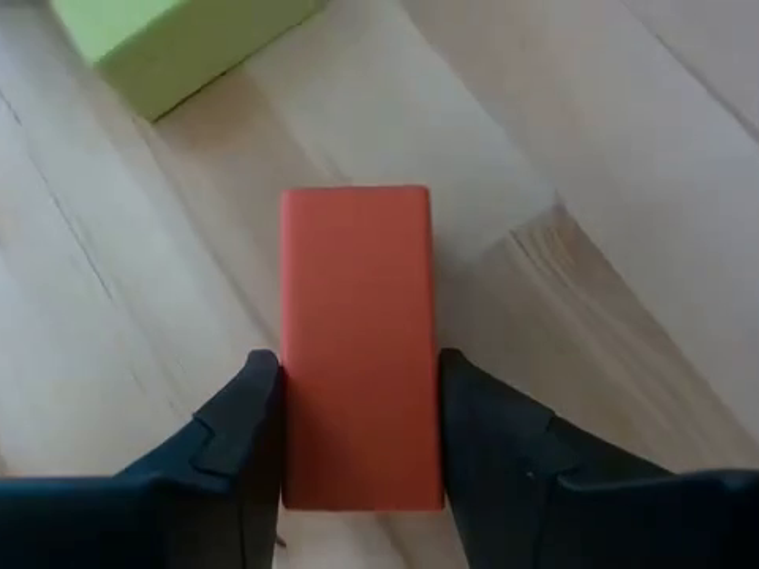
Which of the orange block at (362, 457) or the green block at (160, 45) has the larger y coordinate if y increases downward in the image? the orange block
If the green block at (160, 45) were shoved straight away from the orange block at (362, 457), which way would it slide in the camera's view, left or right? left
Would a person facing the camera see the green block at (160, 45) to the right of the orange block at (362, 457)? yes
